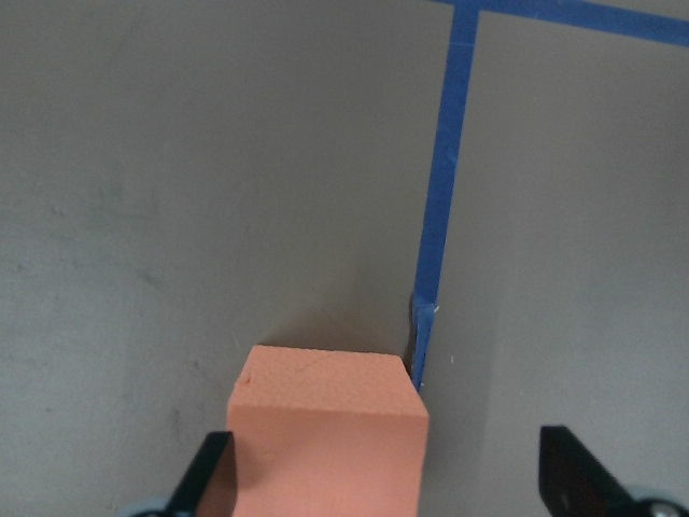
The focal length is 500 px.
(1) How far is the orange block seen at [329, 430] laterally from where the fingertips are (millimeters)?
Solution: 16 left
